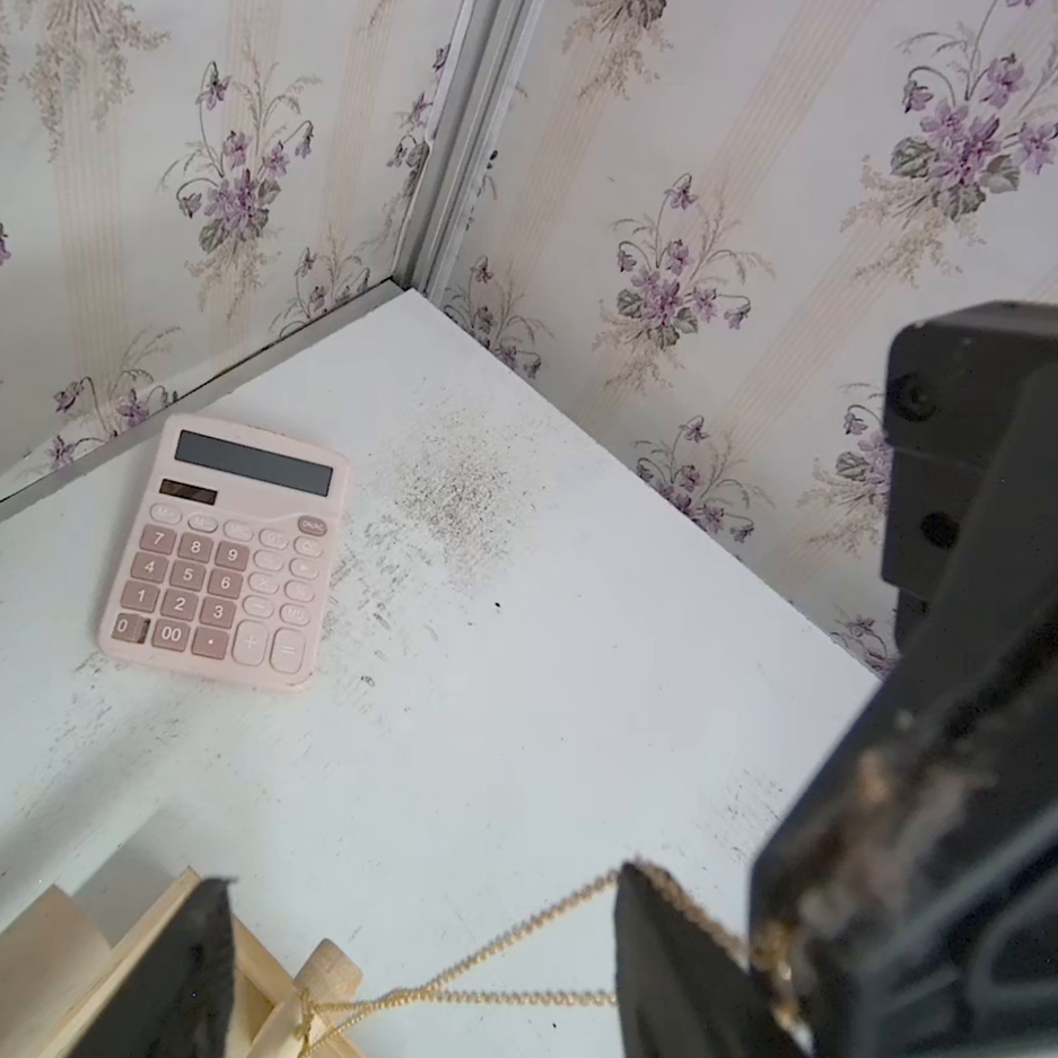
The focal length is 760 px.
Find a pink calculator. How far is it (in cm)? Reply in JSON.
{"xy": [216, 602], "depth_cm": 43.6}
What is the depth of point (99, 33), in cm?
35.8
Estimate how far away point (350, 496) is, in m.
0.531
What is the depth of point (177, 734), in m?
0.405
